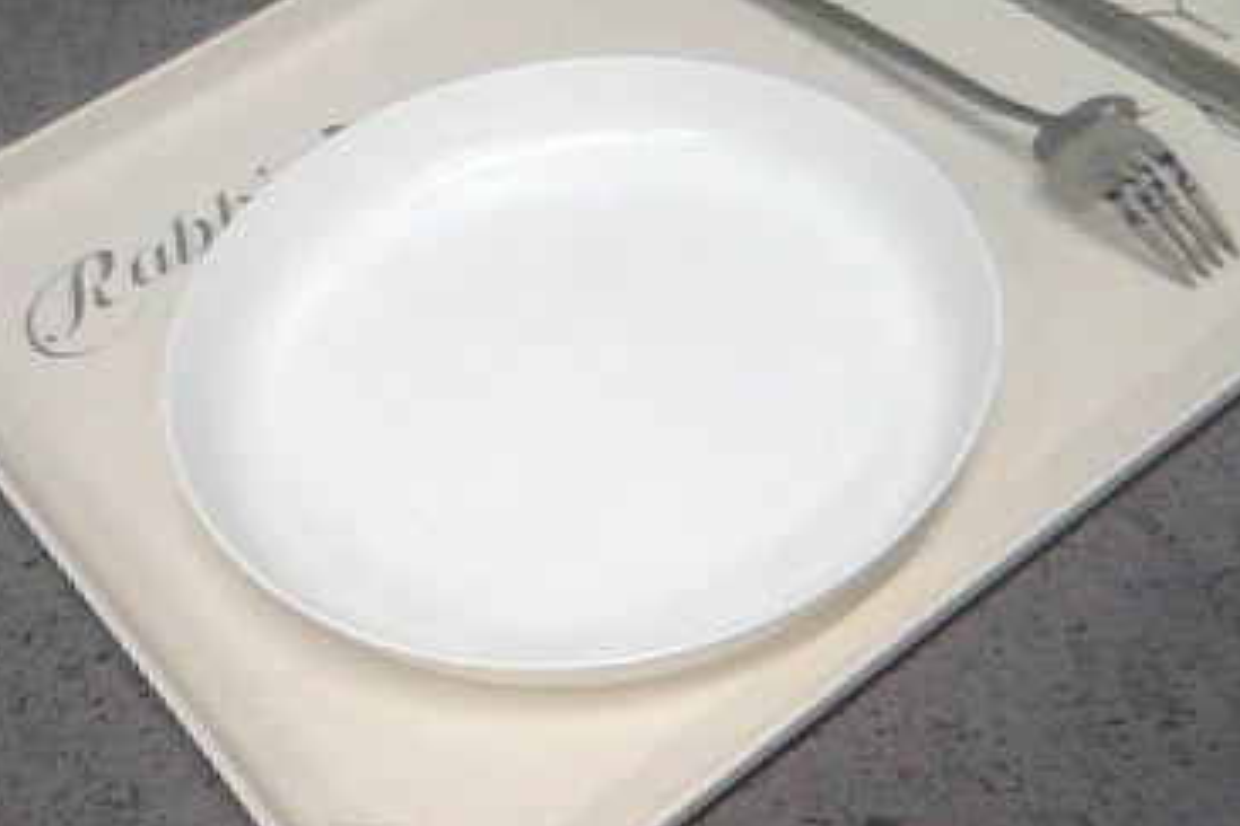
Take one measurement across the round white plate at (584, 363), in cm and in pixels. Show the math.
True size ≈ 17.9 cm
Edges: (167, 368), (994, 368)
Size in the image = 994 - 167 = 827 px
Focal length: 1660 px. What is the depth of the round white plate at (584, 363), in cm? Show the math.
Distance = focal length × true size / size in the image = 1660 × 17.9 / 827 = 35.9 cm
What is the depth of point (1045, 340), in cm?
36.9
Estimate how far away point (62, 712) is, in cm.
34.2
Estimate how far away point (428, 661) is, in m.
0.32
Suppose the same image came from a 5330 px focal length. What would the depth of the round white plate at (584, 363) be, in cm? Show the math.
Distance = focal length × true size / size in the image = 5330 × 17.9 / 827 = 115.4 cm
